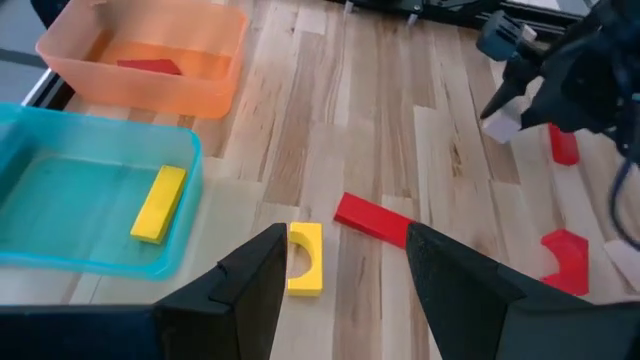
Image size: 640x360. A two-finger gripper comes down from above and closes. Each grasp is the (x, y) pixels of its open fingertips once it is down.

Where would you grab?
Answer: [[291, 303], [323, 228]]

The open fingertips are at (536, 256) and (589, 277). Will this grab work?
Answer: Yes

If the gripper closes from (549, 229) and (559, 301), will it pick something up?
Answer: Yes

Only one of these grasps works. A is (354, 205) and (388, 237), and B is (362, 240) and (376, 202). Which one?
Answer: B

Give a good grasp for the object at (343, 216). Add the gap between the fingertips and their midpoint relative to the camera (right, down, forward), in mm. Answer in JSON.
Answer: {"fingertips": [[362, 242], [376, 200]], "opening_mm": 51, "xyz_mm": [49, 39, 336]}

